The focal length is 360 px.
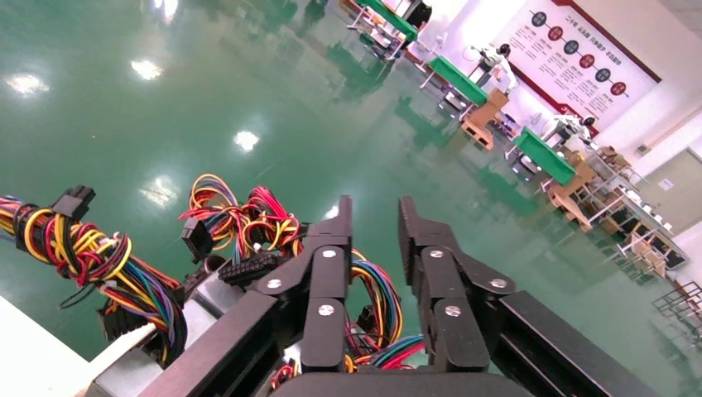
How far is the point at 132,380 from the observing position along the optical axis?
0.224 meters

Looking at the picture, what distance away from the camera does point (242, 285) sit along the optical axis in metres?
0.315

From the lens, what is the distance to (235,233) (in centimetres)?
38.4

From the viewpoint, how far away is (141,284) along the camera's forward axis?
8.71 inches

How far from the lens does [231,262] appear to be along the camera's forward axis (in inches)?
13.09

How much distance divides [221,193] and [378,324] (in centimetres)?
21.8

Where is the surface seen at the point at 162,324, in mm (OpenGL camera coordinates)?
(-120, -77, -226)

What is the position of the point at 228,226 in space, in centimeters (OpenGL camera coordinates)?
(-12.7, -2.4, -36.8)

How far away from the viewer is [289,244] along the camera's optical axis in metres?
0.339

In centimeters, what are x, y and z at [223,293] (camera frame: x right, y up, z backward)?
(-10.9, -7.6, -30.2)

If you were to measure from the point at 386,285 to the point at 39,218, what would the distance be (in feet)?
0.797

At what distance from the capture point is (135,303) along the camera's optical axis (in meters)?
0.213

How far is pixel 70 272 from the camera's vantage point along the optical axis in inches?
7.98

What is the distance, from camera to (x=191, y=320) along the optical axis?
27.6 cm

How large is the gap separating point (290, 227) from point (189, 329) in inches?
4.73
